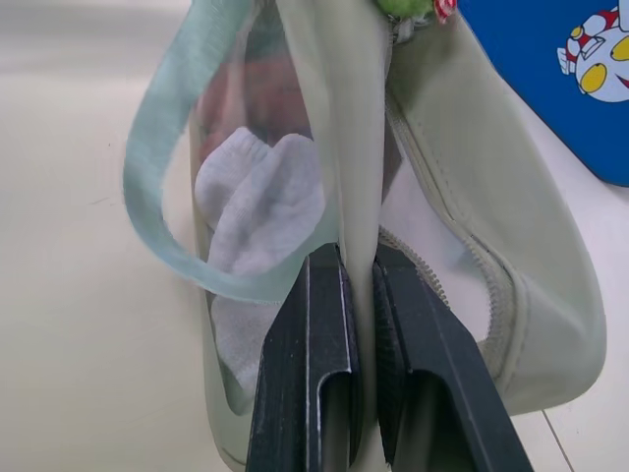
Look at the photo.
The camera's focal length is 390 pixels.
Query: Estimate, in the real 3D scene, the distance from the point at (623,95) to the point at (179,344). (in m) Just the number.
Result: 0.445
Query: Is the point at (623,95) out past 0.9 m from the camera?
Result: no
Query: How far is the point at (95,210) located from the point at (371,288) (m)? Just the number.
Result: 0.181
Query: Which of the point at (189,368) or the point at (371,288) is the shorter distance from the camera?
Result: point at (371,288)
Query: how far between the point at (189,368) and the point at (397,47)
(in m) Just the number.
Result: 0.162
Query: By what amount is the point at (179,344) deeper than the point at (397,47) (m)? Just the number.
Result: 0.071
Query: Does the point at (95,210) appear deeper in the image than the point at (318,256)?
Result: yes
